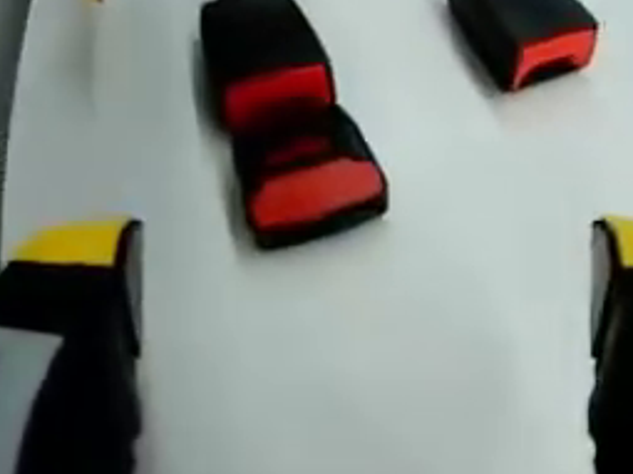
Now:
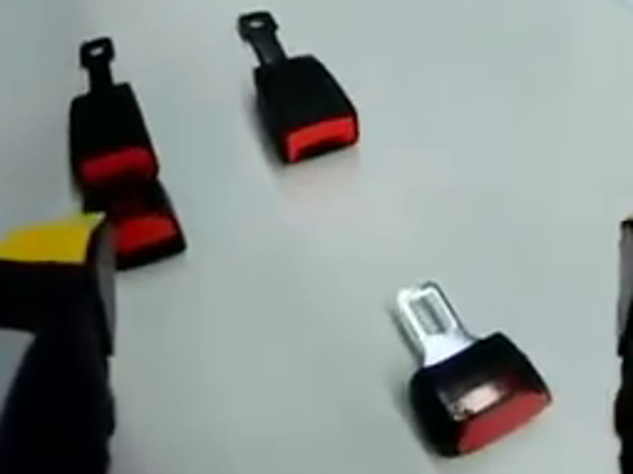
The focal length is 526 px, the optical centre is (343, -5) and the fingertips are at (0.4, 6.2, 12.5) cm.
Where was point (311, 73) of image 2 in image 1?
out of view
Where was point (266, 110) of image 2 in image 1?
[474, 22]
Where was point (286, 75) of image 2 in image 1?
out of view
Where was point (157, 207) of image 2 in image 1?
[346, 146]
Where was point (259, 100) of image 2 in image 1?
[458, 10]
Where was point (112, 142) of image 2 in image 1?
[268, 61]
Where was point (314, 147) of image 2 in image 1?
[545, 67]
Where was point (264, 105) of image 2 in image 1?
[469, 16]
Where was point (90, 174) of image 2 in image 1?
[236, 104]
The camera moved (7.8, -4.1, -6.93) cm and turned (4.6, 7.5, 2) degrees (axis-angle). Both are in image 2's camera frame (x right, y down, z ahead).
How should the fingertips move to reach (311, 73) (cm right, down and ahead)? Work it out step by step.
Same point in image 1: out of view, so can't triangulate
Estimated depth ~ 32.7 cm
Right of the camera = (x - centre x) * depth / focal length = (311 - 343) * 32.7 / 526 = -2.0 cm
Down from the camera = (y - centre y) * depth / focal length = (73 - (-5)) * 32.7 / 526 = 4.8 cm
From the fingertips = (right, down, depth) - fingertips = (-2.0, 4.8, 32.7) - (0.4, 6.2, 12.5) = (-2.4, -1.4, 20.2) cm
Between the fingers? no
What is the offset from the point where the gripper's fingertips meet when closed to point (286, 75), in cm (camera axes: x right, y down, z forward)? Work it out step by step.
Same point in image 1: out of view, so can't triangulate
Estimated depth ~ 32.6 cm
Right of the camera = (x - centre x) * depth / focal length = (286 - 343) * 32.6 / 526 = -3.5 cm
Down from the camera = (y - centre y) * depth / focal length = (75 - (-5)) * 32.6 / 526 = 5.0 cm
From the fingertips = (right, down, depth) - fingertips = (-3.5, 5.0, 32.6) - (0.4, 6.2, 12.5) = (-3.9, -1.2, 20.1) cm
Between the fingers? no
